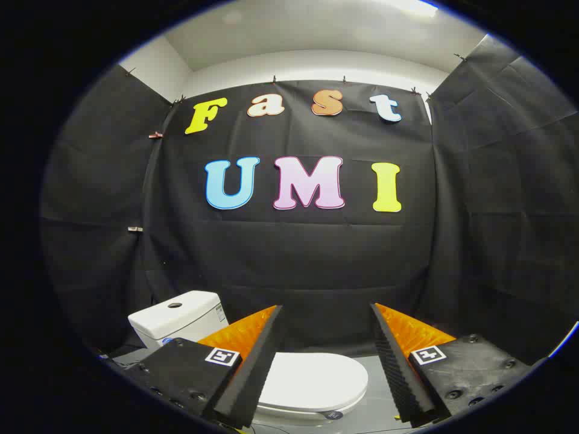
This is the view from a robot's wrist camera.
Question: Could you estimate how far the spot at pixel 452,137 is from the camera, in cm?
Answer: Roughly 70.9 cm.

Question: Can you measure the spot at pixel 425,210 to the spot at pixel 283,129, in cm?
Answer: About 97.7 cm, straight-line.

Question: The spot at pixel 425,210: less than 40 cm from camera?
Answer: nope

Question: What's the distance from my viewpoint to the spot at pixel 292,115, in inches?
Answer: Its depth is about 42.4 in.

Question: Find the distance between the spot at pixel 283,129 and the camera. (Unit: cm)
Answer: 107.1 cm from the camera.

